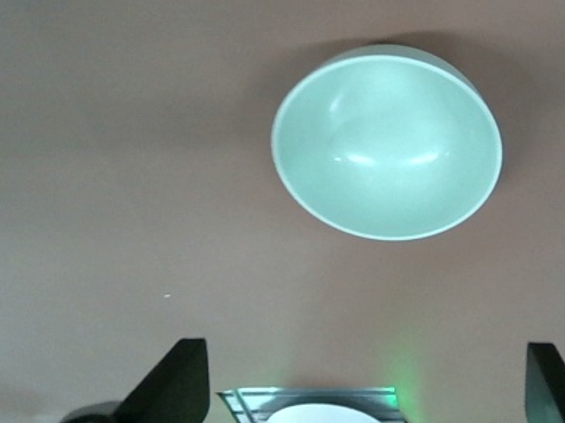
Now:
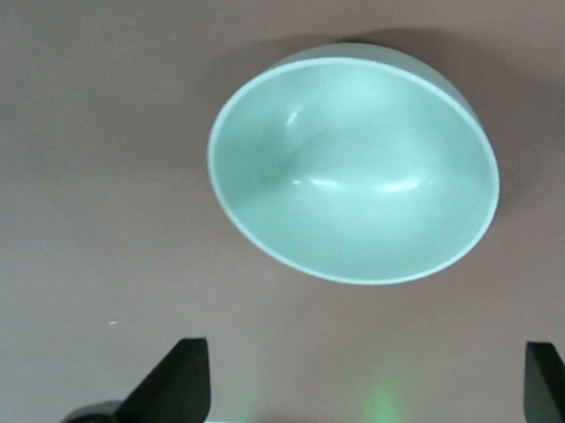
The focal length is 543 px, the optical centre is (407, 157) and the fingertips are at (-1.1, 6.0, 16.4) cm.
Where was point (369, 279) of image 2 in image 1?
[396, 236]
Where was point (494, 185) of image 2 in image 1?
[497, 154]
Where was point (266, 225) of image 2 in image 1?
[314, 194]
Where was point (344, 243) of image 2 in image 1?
[376, 207]
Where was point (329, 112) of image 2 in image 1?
[361, 101]
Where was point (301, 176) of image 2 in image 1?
[340, 154]
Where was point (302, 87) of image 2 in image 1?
[340, 81]
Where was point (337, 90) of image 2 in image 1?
[368, 82]
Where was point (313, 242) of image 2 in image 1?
[351, 207]
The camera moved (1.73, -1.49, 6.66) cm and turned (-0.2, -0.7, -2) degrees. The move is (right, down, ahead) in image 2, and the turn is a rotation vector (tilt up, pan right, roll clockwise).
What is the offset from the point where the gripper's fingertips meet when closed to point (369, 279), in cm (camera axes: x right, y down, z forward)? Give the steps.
Match in image 1: (396, 236)
Lens distortion: small
Without the rotation = (396, 236) rotated by (0.2, 0.7, 2) degrees = (400, 234)
Shift in y = 234 - 279 = -45 px
Pixels from centre = 234 - 157 = 77 px
Depth = (focal length · move down - pixels from centre · move ahead) / shift = (543 · (-1.49) - 77 · 6.66) / (-45) = (-809.07 - 512.82) / (-45) = -1321.89 / (-45) = 29.4 cm
Right of the camera = (x - centre x) · depth / focal length = (369 - 407) · 29.4 / 543 = -2.1 cm
Down from the camera = (y - centre y) · depth / focal length = (279 - 157) · 29.4 / 543 = 6.6 cm
Offset = (right, down, depth) - fingertips = (-2.1, 6.6, 29.4) - (-1.1, 6.0, 16.4) = (-1.0, 0.6, 13.0) cm
If I closed now, would that point be between the fingertips? no
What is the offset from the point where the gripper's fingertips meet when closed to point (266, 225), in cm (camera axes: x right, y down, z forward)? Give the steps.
Match in image 1: (314, 194)
Lens distortion: small
Without the rotation = (314, 194) rotated by (0.2, 0.7, 2) degrees = (320, 189)
Shift in x = 320 - 266 = 54 px
Pixels from centre = 320 - 407 = -87 px
Depth = (focal length · move right - pixels from centre · move ahead) / shift = (543 · 1.73 - (-87) · 6.66) / 54 = (939.39 - (-579.42)) / 54 = 1518.81 / 54 = 28.1 cm
Right of the camera = (x - centre x) · depth / focal length = (266 - 407) · 28.1 / 543 = -7.3 cm
Down from the camera = (y - centre y) · depth / focal length = (225 - 157) · 28.1 / 543 = 3.5 cm
Offset = (right, down, depth) - fingertips = (-7.3, 3.5, 28.1) - (-1.1, 6.0, 16.4) = (-6.2, -2.5, 11.7) cm
If I closed now, would that point be between the fingertips? no
